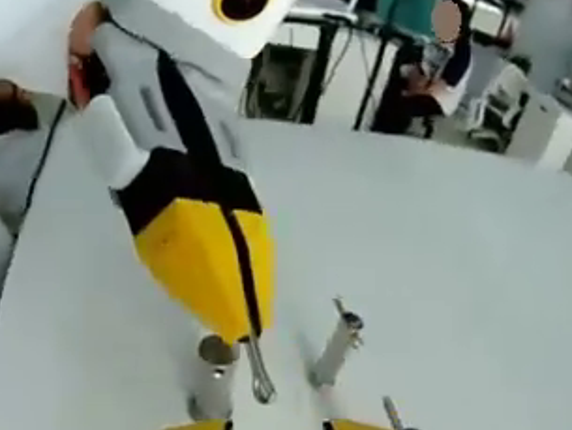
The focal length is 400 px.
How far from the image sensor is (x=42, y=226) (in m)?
0.310

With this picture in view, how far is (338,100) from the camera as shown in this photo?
2219 millimetres

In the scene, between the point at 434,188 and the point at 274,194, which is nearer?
the point at 274,194

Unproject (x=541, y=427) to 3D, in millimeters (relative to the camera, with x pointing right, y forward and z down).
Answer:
(211, 238, 164)

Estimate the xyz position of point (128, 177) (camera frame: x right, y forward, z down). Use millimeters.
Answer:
(-53, 127, -13)

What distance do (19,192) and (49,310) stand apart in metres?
0.493

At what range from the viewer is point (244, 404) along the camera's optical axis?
0.222 metres

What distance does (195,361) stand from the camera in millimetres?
240

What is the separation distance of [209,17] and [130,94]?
0.172 feet

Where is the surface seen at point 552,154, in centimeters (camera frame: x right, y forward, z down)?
(231.8, 287.1, -56.3)

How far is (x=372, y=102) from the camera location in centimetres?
228.3

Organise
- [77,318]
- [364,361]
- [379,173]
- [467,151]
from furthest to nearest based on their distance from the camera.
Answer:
[467,151], [379,173], [364,361], [77,318]

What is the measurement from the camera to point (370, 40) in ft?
6.593

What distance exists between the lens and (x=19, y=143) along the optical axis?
27.07 inches

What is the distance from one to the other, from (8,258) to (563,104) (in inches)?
203.45

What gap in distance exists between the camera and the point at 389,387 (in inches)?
9.94

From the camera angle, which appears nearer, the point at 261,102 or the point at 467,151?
the point at 467,151

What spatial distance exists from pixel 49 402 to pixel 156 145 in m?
0.174

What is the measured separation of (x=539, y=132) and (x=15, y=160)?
11.738 ft

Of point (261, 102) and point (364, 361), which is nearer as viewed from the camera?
point (364, 361)

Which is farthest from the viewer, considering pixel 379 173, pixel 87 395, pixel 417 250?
pixel 379 173

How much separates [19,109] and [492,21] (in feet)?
18.621

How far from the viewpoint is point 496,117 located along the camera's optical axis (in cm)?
323.5
